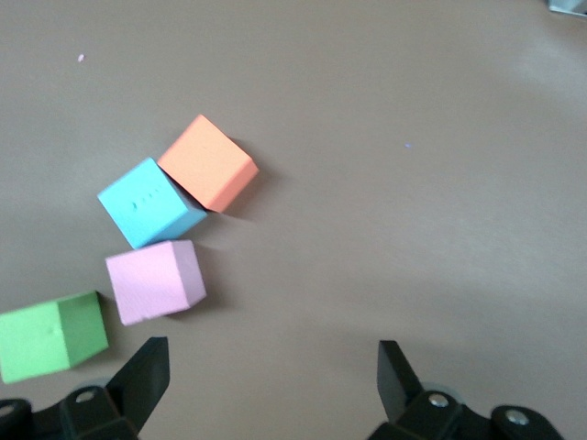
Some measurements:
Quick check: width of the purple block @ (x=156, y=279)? 78mm
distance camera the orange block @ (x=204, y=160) 310mm
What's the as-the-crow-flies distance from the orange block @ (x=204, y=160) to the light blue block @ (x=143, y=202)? 65mm
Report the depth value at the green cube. 308mm
